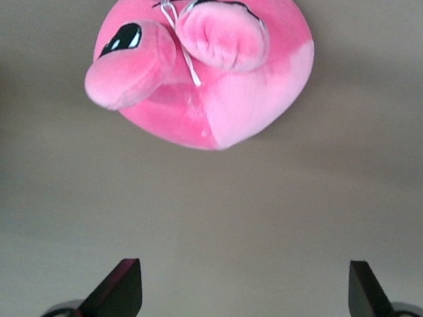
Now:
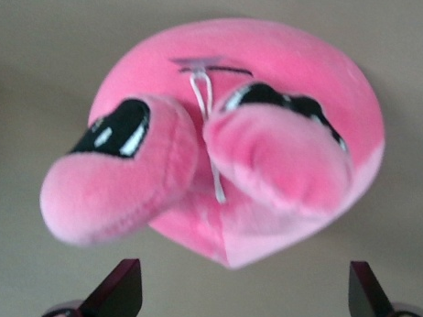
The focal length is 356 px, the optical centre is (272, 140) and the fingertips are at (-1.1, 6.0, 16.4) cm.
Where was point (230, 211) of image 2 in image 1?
[205, 90]
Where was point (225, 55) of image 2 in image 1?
out of view
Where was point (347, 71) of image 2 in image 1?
out of view
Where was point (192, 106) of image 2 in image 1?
[166, 24]
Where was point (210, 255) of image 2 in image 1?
[200, 136]
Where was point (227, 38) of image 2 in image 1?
out of view
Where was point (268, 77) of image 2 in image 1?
out of view
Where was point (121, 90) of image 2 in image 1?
[117, 24]
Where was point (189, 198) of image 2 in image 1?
[176, 91]
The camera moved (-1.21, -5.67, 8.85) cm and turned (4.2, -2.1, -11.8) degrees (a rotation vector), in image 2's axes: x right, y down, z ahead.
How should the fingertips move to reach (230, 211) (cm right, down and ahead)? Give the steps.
In image 1: (205, 90)
Lens distortion: small
Without the rotation = (205, 90) rotated by (-4.2, 2.1, 11.8) degrees = (228, 105)
Disparity in y = 105 - 211 = -106 px
Pixels from centre = 105 - 140 = -35 px
Depth = (focal length × move down - pixels from centre × move ahead) / disparity = (356 × (-5.67) - (-35) × 8.85) / (-106) = (-2018.52 - (-309.75)) / (-106) = -1708.77 / (-106) = 16.1 cm
Right of the camera = (x - centre x) × depth / focal length = (230 - 272) × 16.1 / 356 = -1.9 cm
Down from the camera = (y - centre y) × depth / focal length = (211 - 140) × 16.1 / 356 = 3.2 cm
Offset = (right, down, depth) - fingertips = (-1.9, 3.2, 16.1) - (-1.1, 6.0, 16.4) = (-0.8, -2.8, -0.3) cm
Between the fingers? no
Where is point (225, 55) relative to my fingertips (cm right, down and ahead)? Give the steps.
In image 1: out of view, so can't triangulate
Depth ≈ 16.3 cm
Right of the camera = (x - centre x) × depth / focal length = (225 - 272) × 16.3 / 356 = -2.2 cm
Down from the camera = (y - centre y) × depth / focal length = (55 - 140) × 16.3 / 356 = -3.9 cm
Offset = (right, down, depth) - fingertips = (-2.2, -3.9, 16.3) - (-1.1, 6.0, 16.4) = (-1.1, -9.9, -0.1) cm
Between the fingers? no
